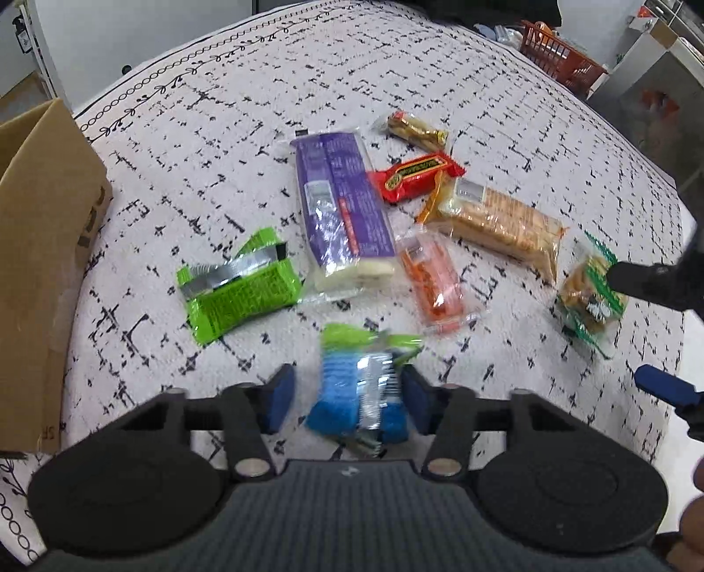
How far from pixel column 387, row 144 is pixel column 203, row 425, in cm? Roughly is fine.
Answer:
22 centimetres
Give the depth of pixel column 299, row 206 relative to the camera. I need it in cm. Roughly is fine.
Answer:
20 centimetres
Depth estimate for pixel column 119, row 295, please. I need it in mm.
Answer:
164 millimetres
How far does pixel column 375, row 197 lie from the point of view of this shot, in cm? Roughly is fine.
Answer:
18 centimetres
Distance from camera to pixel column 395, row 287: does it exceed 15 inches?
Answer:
Nope
